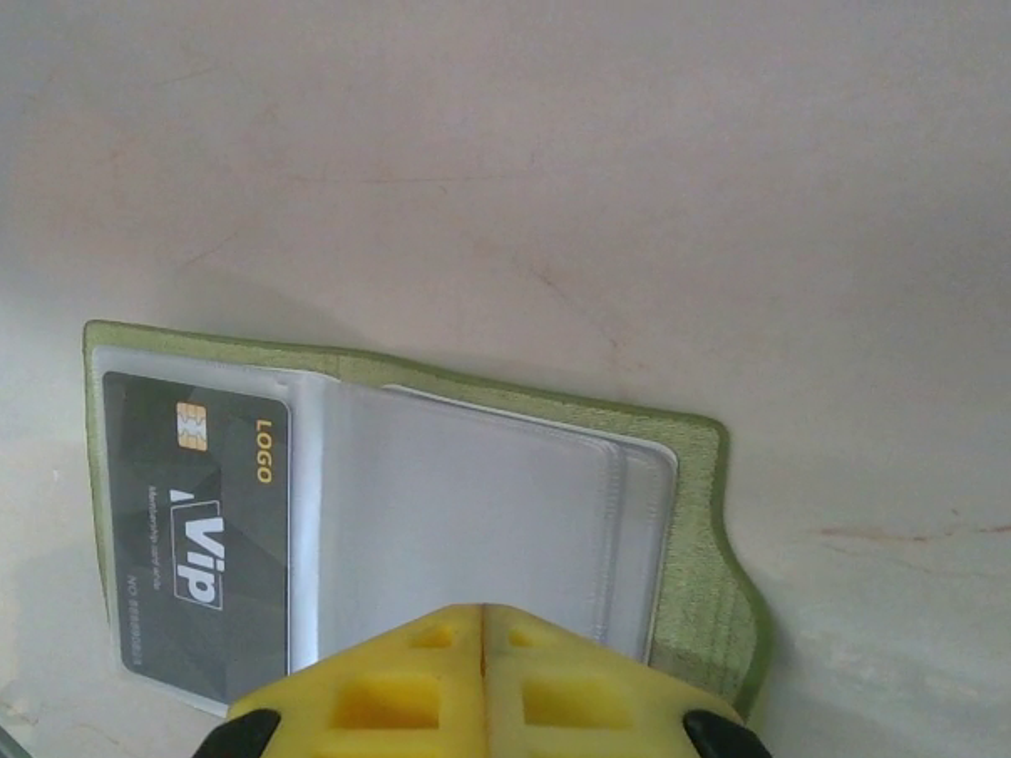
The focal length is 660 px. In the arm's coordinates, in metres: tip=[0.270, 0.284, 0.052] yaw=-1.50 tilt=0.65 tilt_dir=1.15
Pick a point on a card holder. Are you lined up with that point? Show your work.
Card holder: pixel (427, 504)
Where the gripper would land if it went straight down: (592, 549)
Offset right in the picture ≈ -0.040 m
Offset up in the picture ≈ 0.001 m
Picture right, in the arm's axes = (cos(yaw), sin(yaw)) = (cos(-1.50), sin(-1.50)) = (0.071, -0.997)
Picture up, in the arm's axes = (-sin(yaw), cos(yaw)) = (0.997, 0.071)
Move = offset right × picture right + offset up × picture up = -0.040 × (0.071, -0.997) + 0.001 × (0.997, 0.071) = (-0.002, 0.040) m
New position = tip + move = (0.270, 0.284) + (-0.002, 0.040) = (0.268, 0.324) m
Distance to move = √((-0.002)² + 0.040²) = 0.040 m
Lined up (within 0.02 m)? 0.040 ≥ 0.02, so no
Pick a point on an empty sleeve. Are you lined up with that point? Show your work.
Empty sleeve: pixel (476, 521)
Where the gripper would land if it went straight down: (592, 549)
Offset right in the picture ≈ -0.027 m
Offset up in the picture ≈ 0.000 m
Picture right, in the arm's axes = (cos(yaw), sin(yaw)) = (cos(-1.50), sin(-1.50)) = (0.071, -0.997)
Picture up, in the arm's axes = (-sin(yaw), cos(yaw)) = (0.997, 0.071)
Move = offset right × picture right + offset up × picture up = -0.027 × (0.071, -0.997) + 0.000 × (0.997, 0.071) = (-0.002, 0.027) m
New position = tip + move = (0.270, 0.284) + (-0.002, 0.027) = (0.268, 0.311) m
Distance to move = √((-0.002)² + 0.027²) = 0.027 m
Lined up (within 0.02 m)? 0.027 ≥ 0.02, so no
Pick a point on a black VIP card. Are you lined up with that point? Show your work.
Black VIP card: pixel (200, 536)
Where the gripper would land if it went straight down: (592, 549)
Offset right in the picture ≈ -0.097 m
Offset up in the picture ≈ -0.013 m
Picture right, in the arm's axes = (cos(yaw), sin(yaw)) = (cos(-1.50), sin(-1.50)) = (0.071, -0.997)
Picture up, in the arm's axes = (-sin(yaw), cos(yaw)) = (0.997, 0.071)
Move = offset right × picture right + offset up × picture up = -0.097 × (0.071, -0.997) + (-0.013) × (0.997, 0.071) = (-0.020, 0.096) m
New position = tip + move = (0.270, 0.284) + (-0.020, 0.096) = (0.250, 0.380) m
Distance to move = √((-0.020)² + 0.096²) = 0.098 m
Lined up (within 0.02 m)? 0.098 ≥ 0.02, so no
